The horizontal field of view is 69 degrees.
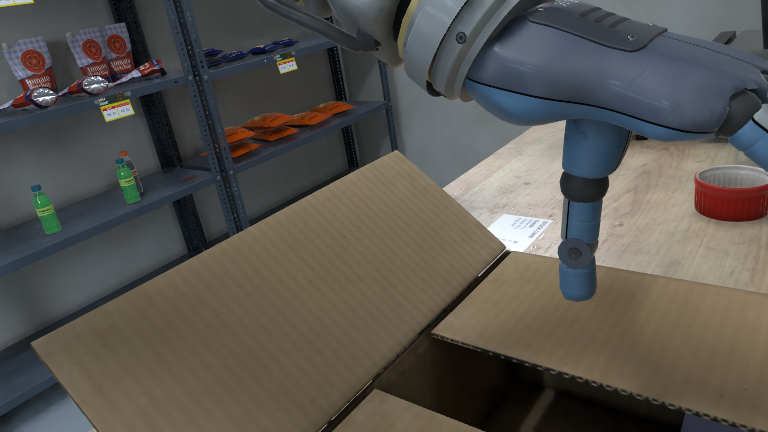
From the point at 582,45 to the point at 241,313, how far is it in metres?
0.231

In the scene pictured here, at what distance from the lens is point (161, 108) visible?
256.1cm

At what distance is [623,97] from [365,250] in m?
0.242

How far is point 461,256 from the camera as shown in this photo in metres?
0.424

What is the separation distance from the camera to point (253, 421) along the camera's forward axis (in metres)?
0.285

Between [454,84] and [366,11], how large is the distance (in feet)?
0.132

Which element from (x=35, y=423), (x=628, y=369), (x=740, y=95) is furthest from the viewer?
(x=35, y=423)

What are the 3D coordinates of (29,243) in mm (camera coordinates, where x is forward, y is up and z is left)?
(1957, -95, 1230)

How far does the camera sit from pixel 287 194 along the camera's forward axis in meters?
3.289

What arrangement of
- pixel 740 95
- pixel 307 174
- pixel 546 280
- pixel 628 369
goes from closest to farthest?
pixel 740 95, pixel 628 369, pixel 546 280, pixel 307 174

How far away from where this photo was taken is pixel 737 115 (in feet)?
0.520

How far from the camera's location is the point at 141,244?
2606 mm

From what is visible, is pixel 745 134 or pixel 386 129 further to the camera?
pixel 386 129

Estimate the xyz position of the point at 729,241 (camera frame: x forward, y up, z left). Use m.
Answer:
(0.672, -0.030, -0.411)

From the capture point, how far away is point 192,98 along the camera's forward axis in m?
2.274

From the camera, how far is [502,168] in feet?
3.373

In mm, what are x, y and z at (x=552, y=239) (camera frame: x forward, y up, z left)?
(745, -31, -222)

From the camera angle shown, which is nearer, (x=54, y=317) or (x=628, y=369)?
(x=628, y=369)

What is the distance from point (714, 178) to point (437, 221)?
1.742 feet

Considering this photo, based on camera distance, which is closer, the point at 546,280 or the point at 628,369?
the point at 628,369

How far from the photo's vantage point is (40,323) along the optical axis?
229.9 cm

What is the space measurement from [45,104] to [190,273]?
6.197 ft

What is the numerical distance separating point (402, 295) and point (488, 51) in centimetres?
21.8
